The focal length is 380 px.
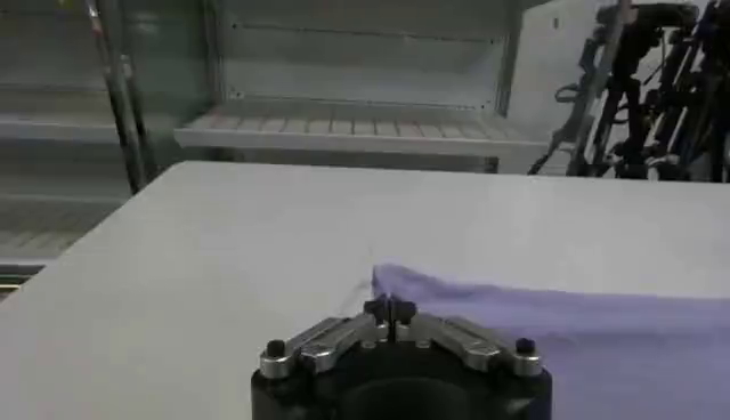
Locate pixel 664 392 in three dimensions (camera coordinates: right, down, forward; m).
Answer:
(0.180, 0.107, 0.226)

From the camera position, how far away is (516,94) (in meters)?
1.22

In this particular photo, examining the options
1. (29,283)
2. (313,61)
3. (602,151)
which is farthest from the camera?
(313,61)

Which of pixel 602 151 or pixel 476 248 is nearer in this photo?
pixel 476 248

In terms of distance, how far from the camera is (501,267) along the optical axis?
1.109 ft

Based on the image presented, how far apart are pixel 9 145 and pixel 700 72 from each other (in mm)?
2120

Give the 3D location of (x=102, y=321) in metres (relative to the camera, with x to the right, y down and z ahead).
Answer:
(-0.181, 0.073, 0.255)

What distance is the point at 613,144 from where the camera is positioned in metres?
1.04

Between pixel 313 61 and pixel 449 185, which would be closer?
pixel 449 185

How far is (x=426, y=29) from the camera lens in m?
1.14

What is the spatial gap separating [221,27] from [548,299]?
117.5 centimetres

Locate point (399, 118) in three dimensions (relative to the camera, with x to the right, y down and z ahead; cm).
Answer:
(9.8, -28.1, 109.3)

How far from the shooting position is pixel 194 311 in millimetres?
269

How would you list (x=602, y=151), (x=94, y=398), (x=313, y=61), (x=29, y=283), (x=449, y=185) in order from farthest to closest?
(x=313, y=61), (x=602, y=151), (x=449, y=185), (x=29, y=283), (x=94, y=398)

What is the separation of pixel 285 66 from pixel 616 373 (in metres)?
1.16

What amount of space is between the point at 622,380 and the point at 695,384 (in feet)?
0.15

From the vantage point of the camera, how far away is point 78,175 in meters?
1.27

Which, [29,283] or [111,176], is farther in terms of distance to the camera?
[111,176]

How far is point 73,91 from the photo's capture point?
1.14 meters

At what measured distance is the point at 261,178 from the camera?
0.49 metres

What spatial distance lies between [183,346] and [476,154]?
33.00 inches

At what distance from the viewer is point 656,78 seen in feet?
3.16

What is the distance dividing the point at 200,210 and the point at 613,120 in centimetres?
107.1
